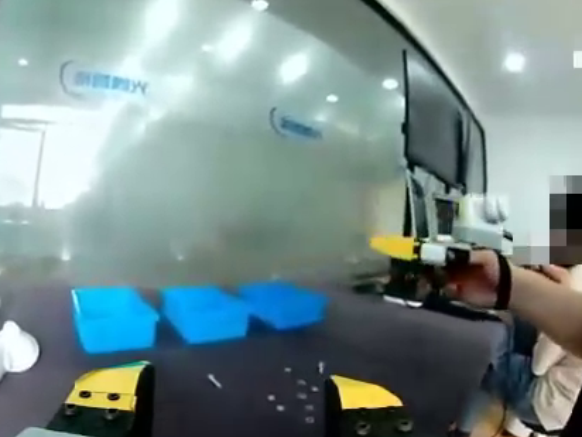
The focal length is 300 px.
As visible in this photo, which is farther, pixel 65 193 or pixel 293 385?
pixel 65 193

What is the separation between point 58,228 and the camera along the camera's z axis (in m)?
0.547

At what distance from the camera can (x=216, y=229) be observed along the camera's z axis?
82.2cm

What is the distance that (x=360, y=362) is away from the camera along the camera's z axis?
44.9 cm

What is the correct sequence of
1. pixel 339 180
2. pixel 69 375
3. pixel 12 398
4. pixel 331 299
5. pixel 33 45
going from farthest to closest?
pixel 339 180 > pixel 331 299 > pixel 33 45 > pixel 69 375 > pixel 12 398

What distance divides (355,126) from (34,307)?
1.254 meters

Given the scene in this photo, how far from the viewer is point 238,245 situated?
0.865 m

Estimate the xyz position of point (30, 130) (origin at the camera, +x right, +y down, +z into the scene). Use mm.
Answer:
(-603, -235, 490)

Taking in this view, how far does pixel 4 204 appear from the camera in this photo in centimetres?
45.5

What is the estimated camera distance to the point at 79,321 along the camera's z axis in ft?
1.056

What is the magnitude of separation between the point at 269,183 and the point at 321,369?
63.0cm

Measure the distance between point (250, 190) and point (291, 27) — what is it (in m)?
0.689

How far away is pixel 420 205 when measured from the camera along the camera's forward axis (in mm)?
1109

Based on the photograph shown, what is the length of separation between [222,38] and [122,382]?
99.1 cm

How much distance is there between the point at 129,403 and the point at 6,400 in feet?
1.029

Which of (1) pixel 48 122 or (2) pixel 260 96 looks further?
(2) pixel 260 96

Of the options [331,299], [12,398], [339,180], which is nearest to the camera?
[12,398]

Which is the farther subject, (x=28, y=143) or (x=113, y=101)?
(x=113, y=101)

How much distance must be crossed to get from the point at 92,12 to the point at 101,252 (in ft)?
2.282

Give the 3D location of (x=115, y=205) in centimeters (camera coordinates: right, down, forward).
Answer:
(-42.5, -3.9, 64.1)

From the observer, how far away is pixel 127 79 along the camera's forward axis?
64.6 centimetres

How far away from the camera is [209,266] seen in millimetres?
807

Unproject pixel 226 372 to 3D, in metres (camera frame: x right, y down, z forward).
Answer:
(-0.087, 0.220, 0.381)
